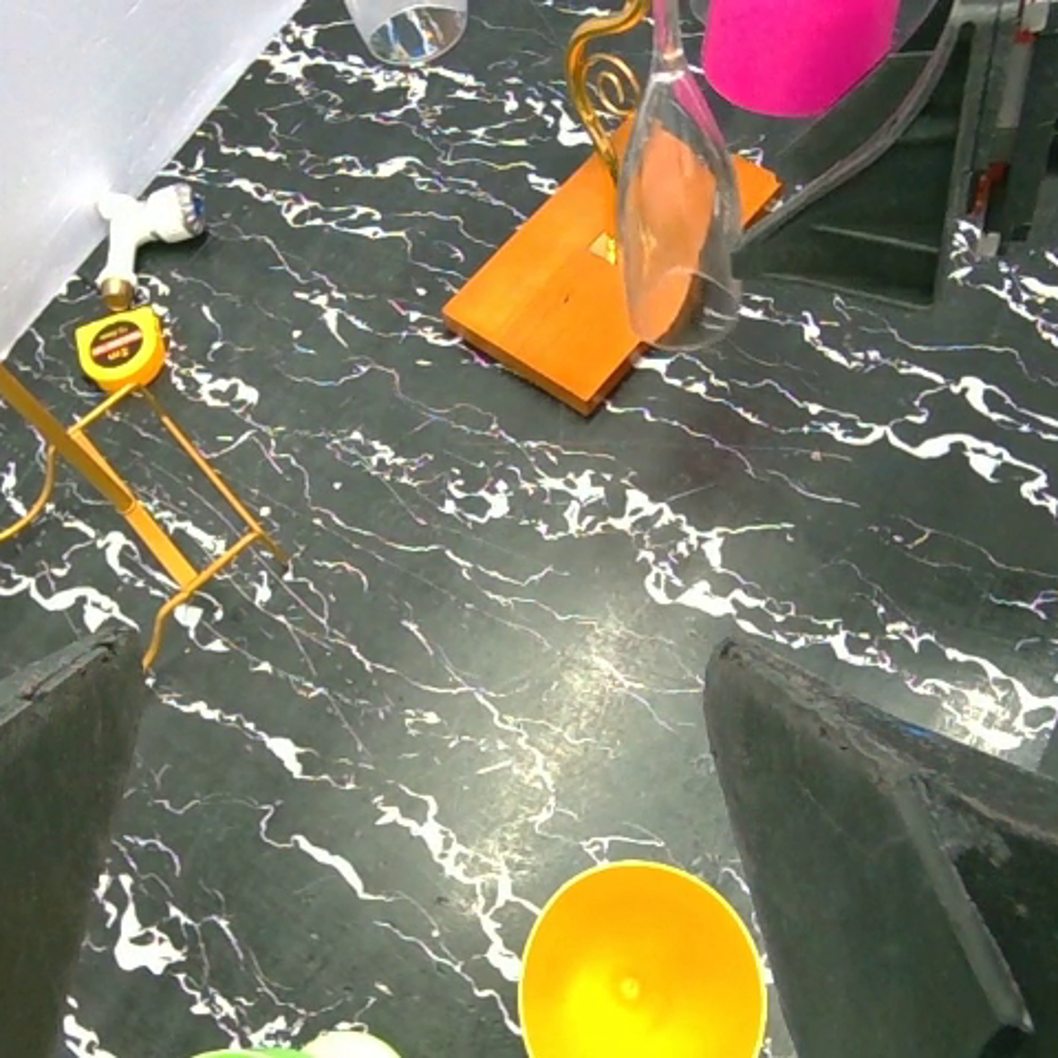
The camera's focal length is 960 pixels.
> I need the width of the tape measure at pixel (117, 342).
Around 60 mm across.
